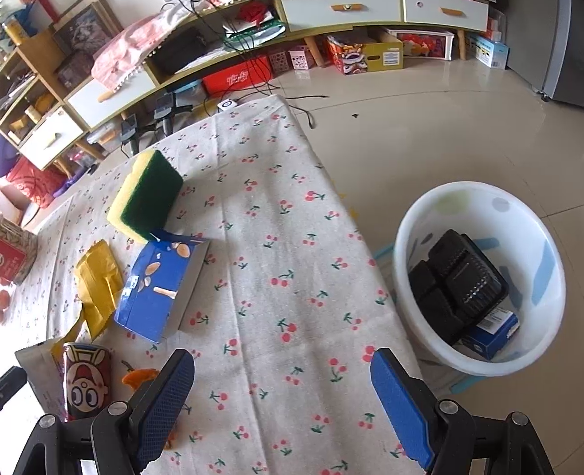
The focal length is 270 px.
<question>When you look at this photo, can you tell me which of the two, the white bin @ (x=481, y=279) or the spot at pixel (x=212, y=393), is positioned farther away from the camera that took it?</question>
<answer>the white bin @ (x=481, y=279)</answer>
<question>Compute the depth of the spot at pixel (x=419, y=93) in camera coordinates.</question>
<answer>around 83.2 cm</answer>
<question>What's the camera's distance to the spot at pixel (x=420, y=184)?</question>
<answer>around 62.4 cm</answer>
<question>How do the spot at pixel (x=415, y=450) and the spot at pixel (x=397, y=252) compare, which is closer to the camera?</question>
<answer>the spot at pixel (x=415, y=450)</answer>
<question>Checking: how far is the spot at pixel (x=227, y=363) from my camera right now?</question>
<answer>around 18.8 cm</answer>
